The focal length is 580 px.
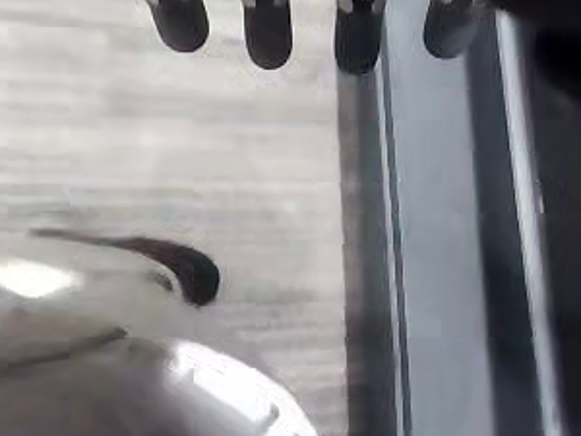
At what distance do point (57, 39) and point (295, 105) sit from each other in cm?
23.8

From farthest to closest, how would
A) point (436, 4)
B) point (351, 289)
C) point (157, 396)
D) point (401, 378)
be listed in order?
point (351, 289) > point (401, 378) > point (157, 396) > point (436, 4)

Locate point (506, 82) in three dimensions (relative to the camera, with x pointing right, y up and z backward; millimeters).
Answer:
(217, 136, -572)

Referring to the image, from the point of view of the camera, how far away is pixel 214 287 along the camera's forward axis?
58.5cm

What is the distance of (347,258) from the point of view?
63.6cm

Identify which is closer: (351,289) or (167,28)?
(167,28)

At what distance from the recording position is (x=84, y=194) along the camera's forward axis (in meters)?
0.571

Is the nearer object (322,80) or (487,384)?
(487,384)

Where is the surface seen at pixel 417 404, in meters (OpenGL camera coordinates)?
(0.120, -0.173, -0.550)

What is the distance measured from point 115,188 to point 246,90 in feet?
0.544

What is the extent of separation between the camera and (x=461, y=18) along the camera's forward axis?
0.452 ft

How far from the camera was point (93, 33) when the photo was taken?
0.585m

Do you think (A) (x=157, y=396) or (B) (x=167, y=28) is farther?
(A) (x=157, y=396)

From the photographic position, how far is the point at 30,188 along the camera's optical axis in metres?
0.560

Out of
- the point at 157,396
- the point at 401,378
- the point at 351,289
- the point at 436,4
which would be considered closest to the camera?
the point at 436,4

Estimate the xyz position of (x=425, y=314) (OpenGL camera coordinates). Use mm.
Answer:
(130, -92, -559)

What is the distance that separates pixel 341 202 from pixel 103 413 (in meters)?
0.479

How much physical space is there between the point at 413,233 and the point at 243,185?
0.592 ft

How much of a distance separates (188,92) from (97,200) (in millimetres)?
139

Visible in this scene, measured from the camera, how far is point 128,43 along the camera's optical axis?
59.3 centimetres

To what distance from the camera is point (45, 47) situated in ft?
1.882

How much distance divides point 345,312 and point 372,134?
7.55 inches

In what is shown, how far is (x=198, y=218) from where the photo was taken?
59.5cm
